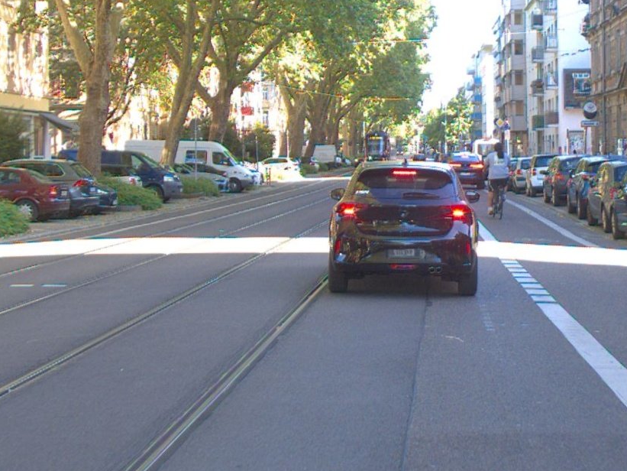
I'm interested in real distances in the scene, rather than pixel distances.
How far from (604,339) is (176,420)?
457cm

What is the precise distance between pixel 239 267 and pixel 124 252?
12.5 ft

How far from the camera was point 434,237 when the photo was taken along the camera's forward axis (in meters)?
13.2

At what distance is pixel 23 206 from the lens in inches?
1340

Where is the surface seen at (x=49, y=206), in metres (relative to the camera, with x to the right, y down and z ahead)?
(-7.04, -0.78, 34.00)

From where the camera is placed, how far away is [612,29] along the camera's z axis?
64169mm

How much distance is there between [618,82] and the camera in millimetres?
62414

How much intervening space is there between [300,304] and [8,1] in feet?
190

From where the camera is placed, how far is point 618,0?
202ft

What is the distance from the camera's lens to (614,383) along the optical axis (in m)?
8.41

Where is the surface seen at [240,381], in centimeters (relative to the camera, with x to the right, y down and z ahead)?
(-49, 95, 870)

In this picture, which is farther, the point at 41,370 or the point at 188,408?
the point at 41,370

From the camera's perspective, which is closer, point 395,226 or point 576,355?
point 576,355

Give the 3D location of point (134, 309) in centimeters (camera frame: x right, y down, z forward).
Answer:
(-179, 70, 1272)

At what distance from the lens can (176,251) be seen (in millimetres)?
20510

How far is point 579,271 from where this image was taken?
55.3ft

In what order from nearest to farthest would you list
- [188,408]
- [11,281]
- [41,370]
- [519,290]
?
[188,408]
[41,370]
[519,290]
[11,281]

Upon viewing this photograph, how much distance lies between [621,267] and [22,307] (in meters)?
8.63

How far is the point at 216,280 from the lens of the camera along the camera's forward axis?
15651 mm

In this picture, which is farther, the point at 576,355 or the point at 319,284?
the point at 319,284

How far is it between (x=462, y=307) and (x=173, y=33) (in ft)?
159

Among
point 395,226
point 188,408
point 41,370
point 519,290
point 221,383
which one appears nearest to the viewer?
point 188,408

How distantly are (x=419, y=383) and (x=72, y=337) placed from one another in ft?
11.9
